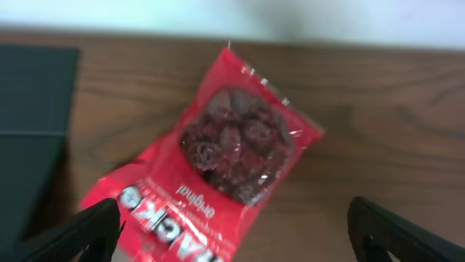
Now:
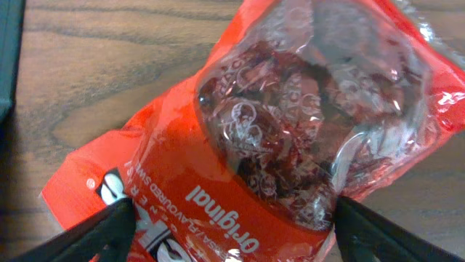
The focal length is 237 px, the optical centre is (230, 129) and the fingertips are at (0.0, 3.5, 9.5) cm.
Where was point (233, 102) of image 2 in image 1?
[197, 144]
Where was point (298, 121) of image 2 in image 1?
[230, 150]
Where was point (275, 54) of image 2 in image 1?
[217, 118]
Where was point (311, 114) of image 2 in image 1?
[236, 145]
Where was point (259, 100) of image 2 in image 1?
[209, 142]
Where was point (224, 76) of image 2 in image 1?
[191, 130]
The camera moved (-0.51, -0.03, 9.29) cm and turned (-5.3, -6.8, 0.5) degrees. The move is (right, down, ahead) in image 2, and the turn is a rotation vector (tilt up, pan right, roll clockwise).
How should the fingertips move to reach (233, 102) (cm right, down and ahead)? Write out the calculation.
Match in image 1: (197, 144)
Lens distortion: small, but the point shifts too little to triangulate reliably
Estimated depth ≈ 7.7 cm
Right of the camera = (x − centre x) × depth / focal length = (233 − 230) × 7.7 / 237 = 0.1 cm
Down from the camera = (y − centre y) × depth / focal length = (102 − 129) × 7.7 / 237 = -0.9 cm
From the fingertips = (right, down, depth) − fingertips = (0.1, -0.9, 7.7) − (0.0, 3.5, 9.5) = (0.1, -4.4, -1.8) cm
Would closing now pinch that exact spot? no
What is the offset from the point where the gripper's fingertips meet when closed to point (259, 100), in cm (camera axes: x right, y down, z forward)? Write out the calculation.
Match in image 1: (209, 142)
Lens distortion: small
Without the rotation = (209, 142) rotated by (5.3, 6.8, -0.5) degrees = (237, 120)
Parallax in x = 237 − 259 = -22 px
Pixels from centre = 237 − 230 = 7 px
Depth = (focal length × move right − pixels from centre × move ahead) / parallax = (237 × (-0.51) − 7 × 9.29) / (-22) = (-120.87 − 65.03) / (-22) = -185.9 / (-22) = 8.5 cm
Right of the camera = (x − centre x) × depth / focal length = (259 − 230) × 8.5 / 237 = 1.0 cm
Down from the camera = (y − centre y) × depth / focal length = (100 − 129) × 8.5 / 237 = -1.0 cm
From the fingertips = (right, down, depth) − fingertips = (1.0, -1.0, 8.5) − (0.0, 3.5, 9.5) = (1.0, -4.5, -1.0) cm
Would closing now pinch that exact spot? no
